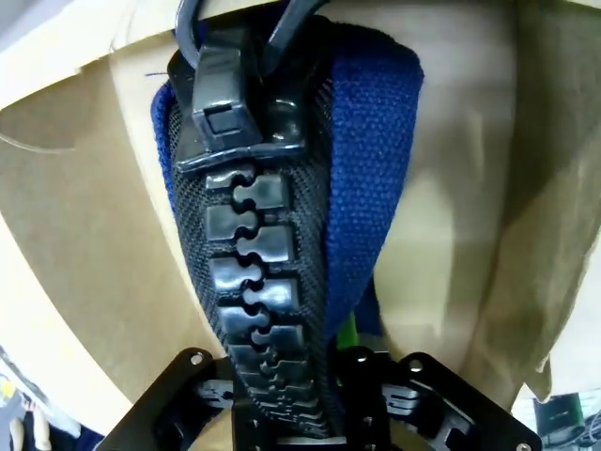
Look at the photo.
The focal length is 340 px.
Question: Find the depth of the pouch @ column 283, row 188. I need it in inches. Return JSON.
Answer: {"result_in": 2.3}

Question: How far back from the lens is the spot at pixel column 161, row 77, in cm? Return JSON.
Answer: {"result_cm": 13.6}

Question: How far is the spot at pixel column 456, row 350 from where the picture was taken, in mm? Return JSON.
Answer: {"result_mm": 191}

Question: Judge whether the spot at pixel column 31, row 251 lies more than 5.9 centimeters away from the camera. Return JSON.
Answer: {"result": true}

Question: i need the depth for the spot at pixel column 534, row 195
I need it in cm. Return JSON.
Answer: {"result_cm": 9.9}

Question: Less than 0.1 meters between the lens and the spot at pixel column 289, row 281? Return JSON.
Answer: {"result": true}

